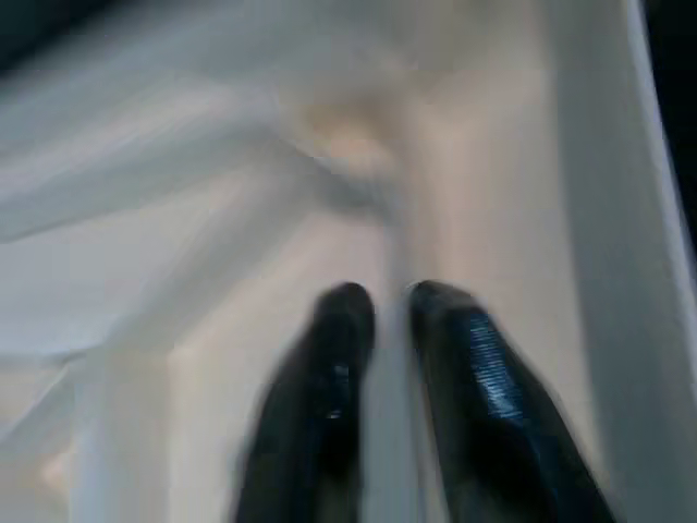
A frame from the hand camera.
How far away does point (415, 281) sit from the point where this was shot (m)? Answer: 0.119
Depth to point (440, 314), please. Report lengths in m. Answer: 0.076
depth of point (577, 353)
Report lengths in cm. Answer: 10.2
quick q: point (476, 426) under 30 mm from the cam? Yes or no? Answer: no
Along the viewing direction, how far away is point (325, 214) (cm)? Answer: 13.3
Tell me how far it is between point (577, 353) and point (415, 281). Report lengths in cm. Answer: 4.2
